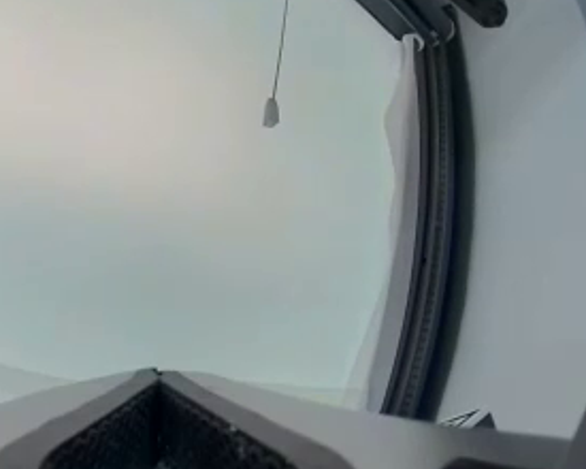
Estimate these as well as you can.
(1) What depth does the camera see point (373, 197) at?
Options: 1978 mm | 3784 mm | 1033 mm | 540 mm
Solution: 540 mm
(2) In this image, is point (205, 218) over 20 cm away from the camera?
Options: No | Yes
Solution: Yes
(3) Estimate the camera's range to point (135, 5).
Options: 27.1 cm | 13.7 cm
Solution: 27.1 cm
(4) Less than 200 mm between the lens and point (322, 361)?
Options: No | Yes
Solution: No
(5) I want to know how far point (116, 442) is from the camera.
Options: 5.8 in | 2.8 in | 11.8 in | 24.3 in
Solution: 2.8 in
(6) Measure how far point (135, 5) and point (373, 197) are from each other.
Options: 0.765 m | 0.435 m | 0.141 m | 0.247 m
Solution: 0.435 m
